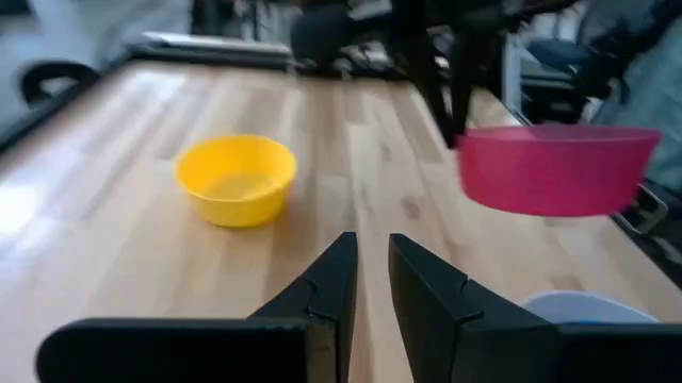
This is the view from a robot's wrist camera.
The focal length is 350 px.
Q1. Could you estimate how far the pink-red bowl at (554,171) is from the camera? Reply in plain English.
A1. From the viewpoint of this photo, the pink-red bowl at (554,171) is 18.6 cm away.

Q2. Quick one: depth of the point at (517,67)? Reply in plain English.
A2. The z-distance from the camera to the point at (517,67) is 67.2 cm.

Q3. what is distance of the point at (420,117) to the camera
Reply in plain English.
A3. The point at (420,117) lies at roughly 59.3 cm from the camera.

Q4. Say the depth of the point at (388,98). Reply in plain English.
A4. The depth of the point at (388,98) is 64.3 cm.

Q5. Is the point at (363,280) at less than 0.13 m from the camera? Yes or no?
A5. no

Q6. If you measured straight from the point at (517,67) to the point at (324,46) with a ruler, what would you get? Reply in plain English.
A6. In the real scene, the point at (517,67) and the point at (324,46) are separated by 60.3 cm, point to point.

